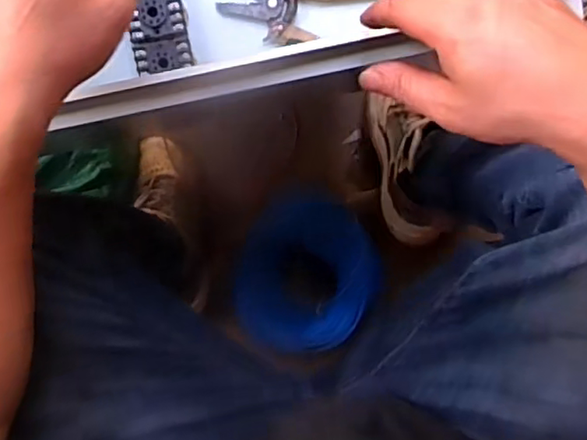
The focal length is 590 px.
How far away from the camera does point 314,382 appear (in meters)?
0.567

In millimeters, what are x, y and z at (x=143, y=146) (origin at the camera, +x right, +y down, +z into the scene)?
(-221, -108, 874)

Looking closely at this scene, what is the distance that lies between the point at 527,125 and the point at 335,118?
0.639 metres

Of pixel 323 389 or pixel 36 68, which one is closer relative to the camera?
pixel 36 68

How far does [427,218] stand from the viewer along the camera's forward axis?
2.395 ft

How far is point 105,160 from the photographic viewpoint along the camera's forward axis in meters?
0.741

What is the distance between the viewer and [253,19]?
552 mm

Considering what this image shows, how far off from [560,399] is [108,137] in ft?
1.903

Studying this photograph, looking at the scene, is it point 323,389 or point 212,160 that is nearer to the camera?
point 323,389

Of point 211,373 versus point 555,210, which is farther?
point 211,373

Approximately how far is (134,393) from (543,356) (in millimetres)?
307

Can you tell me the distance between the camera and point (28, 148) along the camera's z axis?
0.308 metres

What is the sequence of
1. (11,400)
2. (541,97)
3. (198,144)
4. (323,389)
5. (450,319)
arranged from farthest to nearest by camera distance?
(198,144)
(323,389)
(450,319)
(11,400)
(541,97)

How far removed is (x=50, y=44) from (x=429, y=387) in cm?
39.3

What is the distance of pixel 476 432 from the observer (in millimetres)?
491

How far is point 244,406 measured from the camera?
0.487m

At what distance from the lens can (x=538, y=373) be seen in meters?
0.444

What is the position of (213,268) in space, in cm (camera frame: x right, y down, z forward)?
(-11.4, 7.0, 84.8)

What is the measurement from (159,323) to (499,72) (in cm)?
34.3

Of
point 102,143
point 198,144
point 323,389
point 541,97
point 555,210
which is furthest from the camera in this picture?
point 198,144

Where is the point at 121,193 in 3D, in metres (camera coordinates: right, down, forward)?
(-0.222, -0.035, 0.763)

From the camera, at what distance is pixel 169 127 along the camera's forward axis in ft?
2.903

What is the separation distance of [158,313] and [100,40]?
0.891 ft
